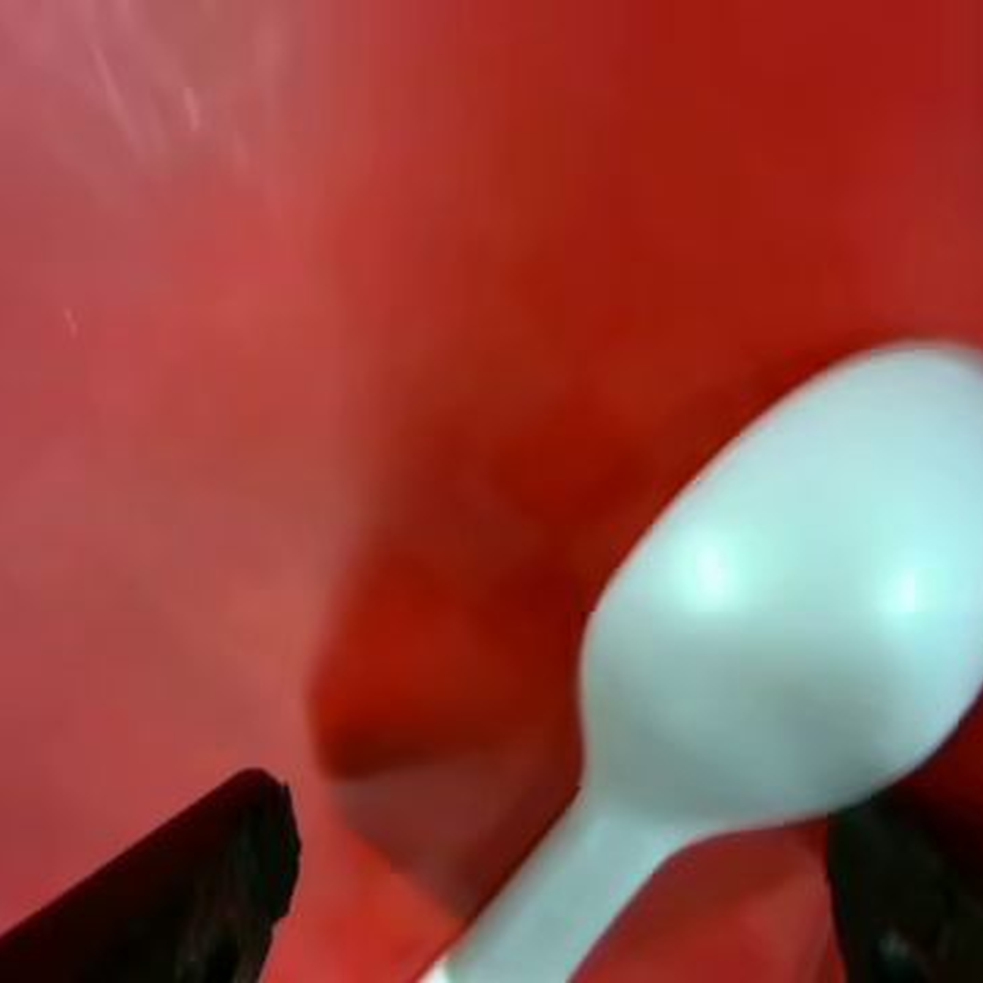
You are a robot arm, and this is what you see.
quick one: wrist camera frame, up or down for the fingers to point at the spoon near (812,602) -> Up
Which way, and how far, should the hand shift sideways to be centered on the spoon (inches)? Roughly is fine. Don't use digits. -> Right by one inch
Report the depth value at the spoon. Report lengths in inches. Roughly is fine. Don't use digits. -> Three inches
